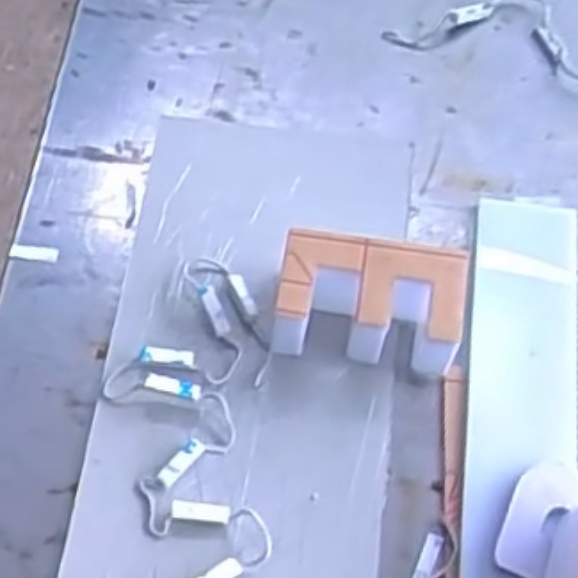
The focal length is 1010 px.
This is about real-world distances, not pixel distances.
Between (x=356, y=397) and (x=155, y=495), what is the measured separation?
10.7 cm

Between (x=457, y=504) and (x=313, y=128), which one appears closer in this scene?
(x=457, y=504)

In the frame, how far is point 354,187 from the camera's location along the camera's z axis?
0.545 metres

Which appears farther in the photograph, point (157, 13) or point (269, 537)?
point (157, 13)

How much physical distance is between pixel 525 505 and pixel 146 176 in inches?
10.03

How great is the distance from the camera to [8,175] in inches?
56.12

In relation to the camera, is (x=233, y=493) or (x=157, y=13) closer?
(x=233, y=493)

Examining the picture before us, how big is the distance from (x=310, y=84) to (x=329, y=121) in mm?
29

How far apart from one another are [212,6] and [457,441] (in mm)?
292

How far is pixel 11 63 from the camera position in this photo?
1507 mm

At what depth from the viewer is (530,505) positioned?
0.460 m

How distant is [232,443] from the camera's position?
46.7 cm

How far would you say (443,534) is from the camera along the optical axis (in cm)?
46.2

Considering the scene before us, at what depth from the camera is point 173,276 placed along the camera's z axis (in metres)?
0.511

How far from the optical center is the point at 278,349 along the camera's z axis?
0.493 m

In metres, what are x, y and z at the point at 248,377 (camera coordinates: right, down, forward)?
(-0.020, 0.043, 0.485)

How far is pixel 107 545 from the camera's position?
44.3 centimetres

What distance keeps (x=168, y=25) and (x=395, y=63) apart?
13.2cm

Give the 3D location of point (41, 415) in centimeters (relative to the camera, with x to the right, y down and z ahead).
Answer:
(-11.9, 6.1, 47.6)

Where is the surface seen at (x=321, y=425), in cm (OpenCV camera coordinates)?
(1.5, 6.5, 47.9)

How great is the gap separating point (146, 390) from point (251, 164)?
14.2cm
